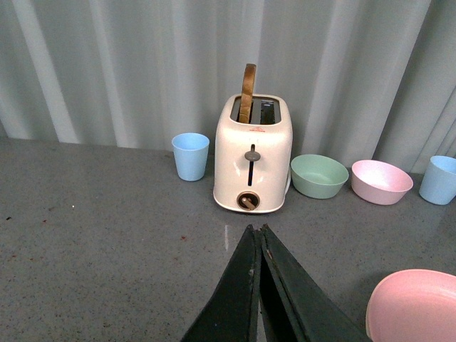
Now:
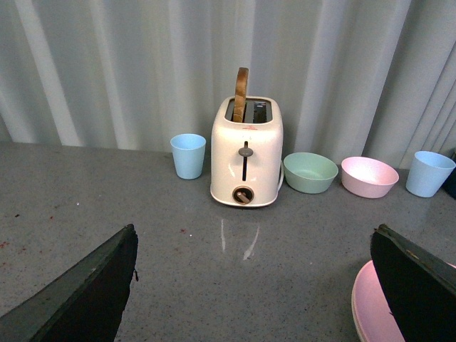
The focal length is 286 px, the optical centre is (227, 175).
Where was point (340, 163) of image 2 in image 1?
[350, 166]
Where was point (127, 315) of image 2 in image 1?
[121, 333]
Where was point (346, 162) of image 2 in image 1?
[357, 166]
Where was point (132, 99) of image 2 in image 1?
[132, 95]
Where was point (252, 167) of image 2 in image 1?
[259, 172]
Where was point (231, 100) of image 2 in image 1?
[237, 97]
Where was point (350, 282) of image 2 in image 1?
[362, 299]
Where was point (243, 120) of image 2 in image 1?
[249, 120]
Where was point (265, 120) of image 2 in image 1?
[273, 121]
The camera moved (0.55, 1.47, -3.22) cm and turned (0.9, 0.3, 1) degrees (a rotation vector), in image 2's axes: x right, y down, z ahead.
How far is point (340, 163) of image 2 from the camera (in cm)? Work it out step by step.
Match in image 1: (350, 166)
Lens distortion: small
Corrected for the turn = (350, 166) rotated by (-0.9, -0.3, -1) degrees = (348, 168)
Disparity in x = 348 - 340 = 8 px, too small to triangulate
Depth by eye ≈ 71.4 cm
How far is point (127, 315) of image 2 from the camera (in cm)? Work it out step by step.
Match in image 1: (121, 333)
Lens distortion: small
Corrected for the turn = (121, 333) rotated by (-0.9, -0.3, -1) degrees = (121, 341)
Disparity in y = 341 - 315 = 26 px
Pixels from centre = 341 - 175 = 166 px
Depth = (focal length * move down - pixels from centre * move ahead) / disparity = (286 * 1.47 - 166 * (-3.22)) / 26 = (420.42 - (-534.52)) / 26 = 954.94 / 26 = 36.7 cm
